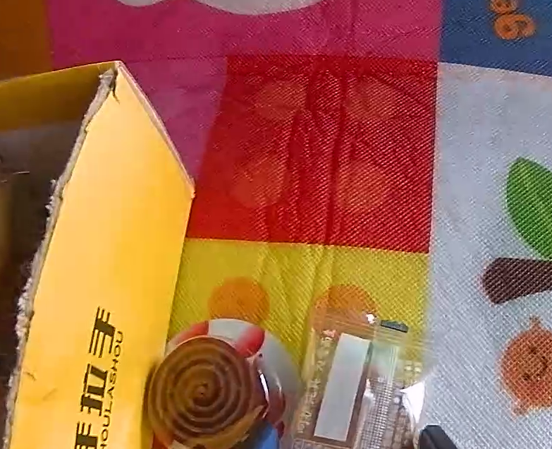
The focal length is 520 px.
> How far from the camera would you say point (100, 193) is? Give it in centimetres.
14.9 cm
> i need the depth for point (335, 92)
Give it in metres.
0.235 m
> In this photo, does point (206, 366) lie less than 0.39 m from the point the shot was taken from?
Yep
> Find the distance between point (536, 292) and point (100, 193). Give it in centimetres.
15.4 cm
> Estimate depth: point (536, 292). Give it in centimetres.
17.5 cm
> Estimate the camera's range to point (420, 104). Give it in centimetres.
22.3 cm
